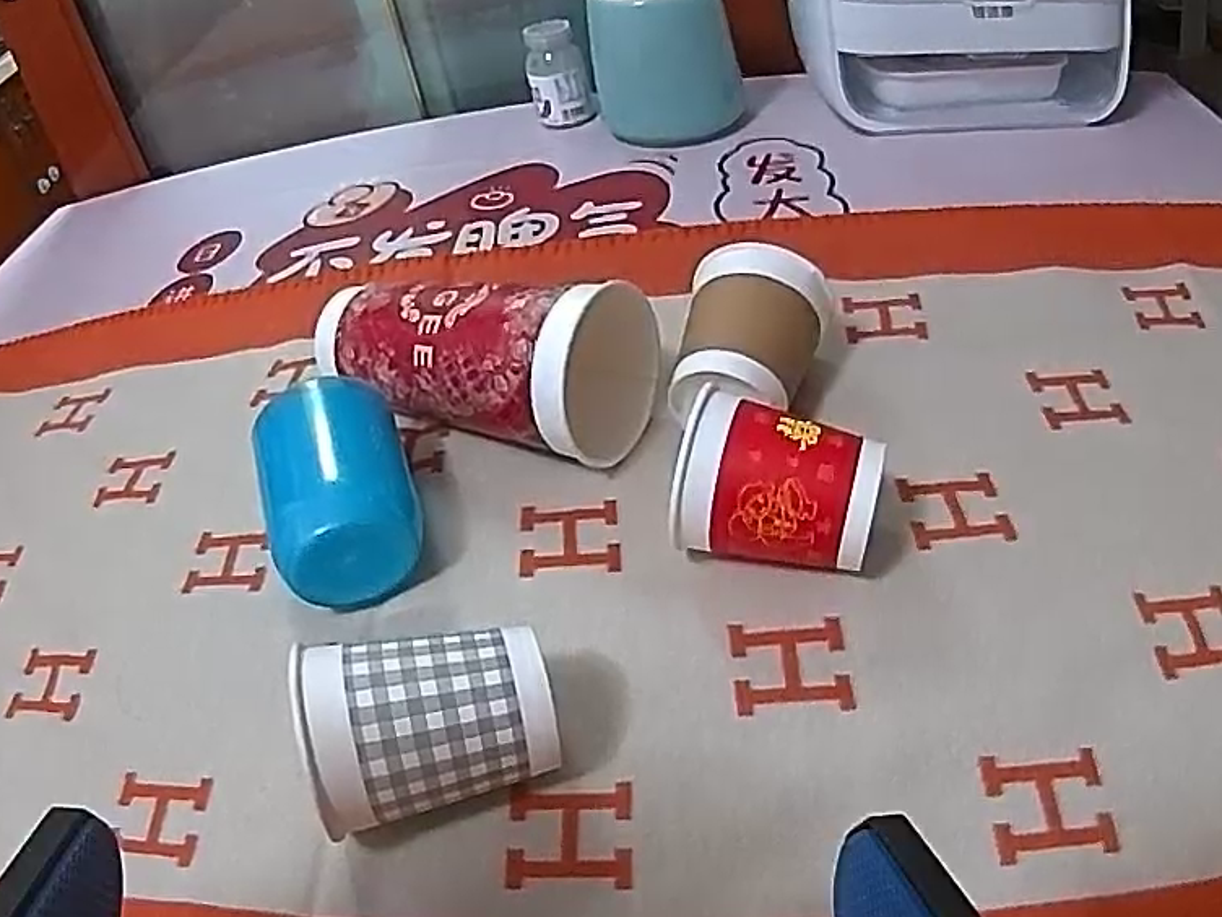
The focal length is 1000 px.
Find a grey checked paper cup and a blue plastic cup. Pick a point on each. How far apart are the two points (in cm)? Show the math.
Grey checked paper cup: pixel (424, 727), depth ≈ 33.1 cm
Blue plastic cup: pixel (333, 495), depth ≈ 42.9 cm
Gap in the image plane ≈ 9.6 cm
Depth gap = 42.9 - 33.1 = 9.8 cm
Straight-line distance = √(gap in the image plane² + depth gap²) = √(9.6² + 9.8²) = 13.7 cm
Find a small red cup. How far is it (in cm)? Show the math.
Location: (775, 483)
Edges: (677, 465), (878, 507)
Apparent size = √((878 - 677)² + (507 - 465)²) = 205 px
Actual size ≈ 8.0 cm
Depth = focal length × actual size / apparent size = 1000 × 8.0 / 205 = 39.0 cm
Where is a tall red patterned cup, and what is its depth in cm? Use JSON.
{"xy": [491, 365], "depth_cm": 44.7}
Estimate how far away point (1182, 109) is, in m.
0.615
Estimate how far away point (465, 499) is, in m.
0.485
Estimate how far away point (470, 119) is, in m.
0.846
